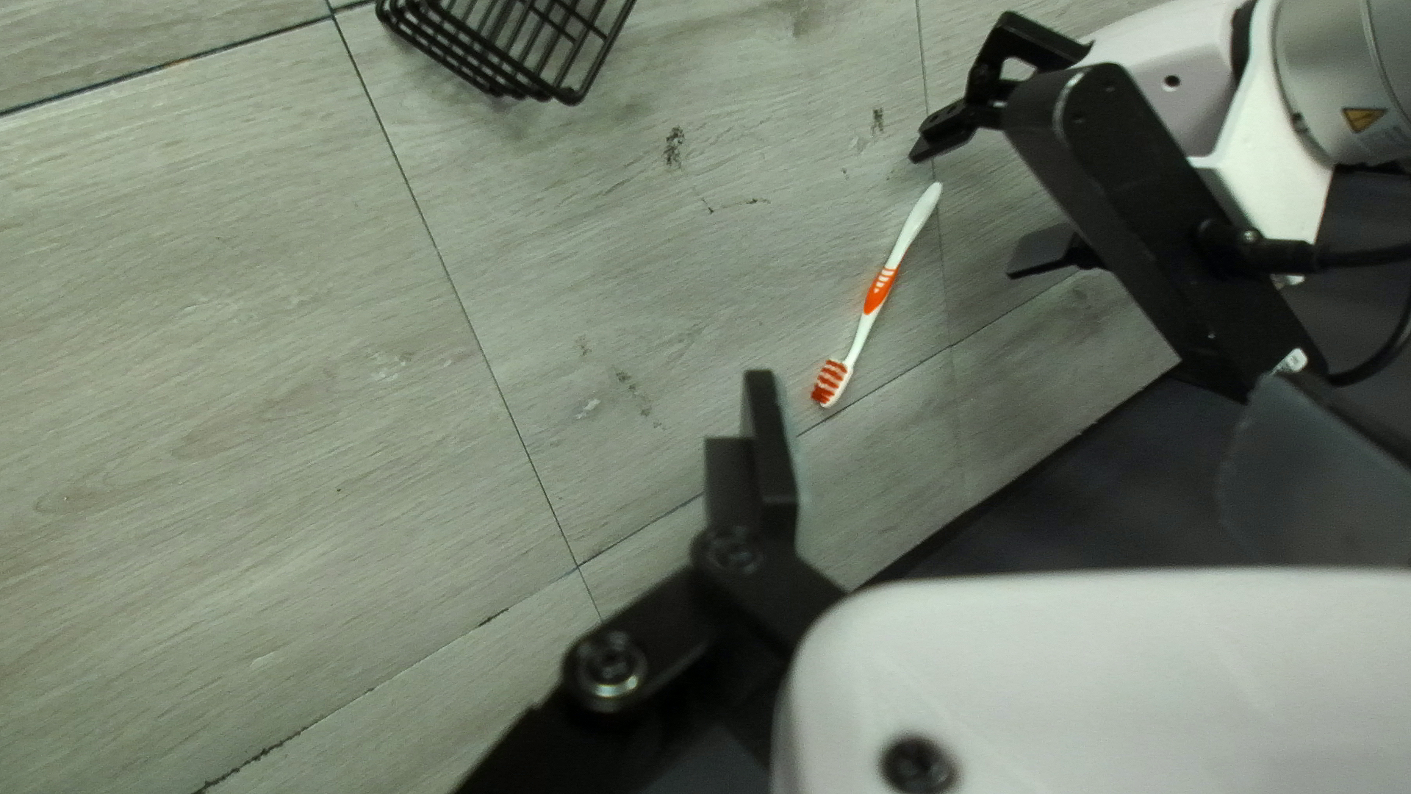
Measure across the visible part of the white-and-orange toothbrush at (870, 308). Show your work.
Physical size ≈ 15.9 cm
Edge pixels: (819, 404), (938, 183)
Size in the image = √((938 − 819)² + (404 − 183)²) = 251 px
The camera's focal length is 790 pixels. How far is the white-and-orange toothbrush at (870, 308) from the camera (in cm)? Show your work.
Distance from the camera = focal length × physical size ÷ size in the image = 790 × 15.9 ÷ 251 = 50.0 cm
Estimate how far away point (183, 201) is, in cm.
31.2
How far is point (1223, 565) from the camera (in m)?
0.611
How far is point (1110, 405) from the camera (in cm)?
70.5
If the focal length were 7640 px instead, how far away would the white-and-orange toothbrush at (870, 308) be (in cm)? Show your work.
Distance from the camera = focal length × physical size ÷ size in the image = 7640 × 15.9 ÷ 251 = 484.0 cm
